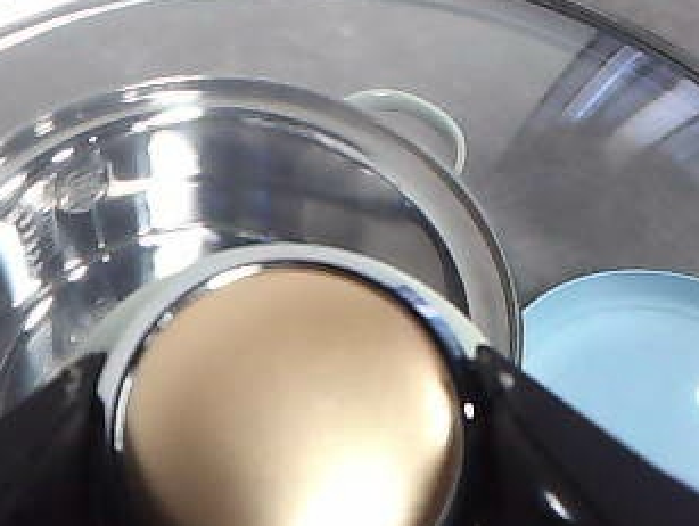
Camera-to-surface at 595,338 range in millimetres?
561 mm
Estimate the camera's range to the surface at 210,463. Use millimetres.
108 mm
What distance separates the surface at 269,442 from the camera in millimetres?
109 mm
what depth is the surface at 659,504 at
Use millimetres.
93 mm
